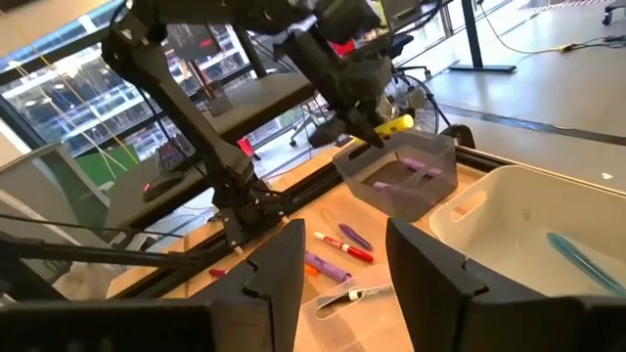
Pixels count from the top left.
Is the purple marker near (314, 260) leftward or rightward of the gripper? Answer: The purple marker near (314, 260)? left.
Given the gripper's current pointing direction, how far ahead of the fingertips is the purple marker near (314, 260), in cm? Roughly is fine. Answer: Approx. 32 cm.
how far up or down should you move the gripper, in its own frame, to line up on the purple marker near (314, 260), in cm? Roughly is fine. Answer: It's 24 cm down in the gripper's frame.
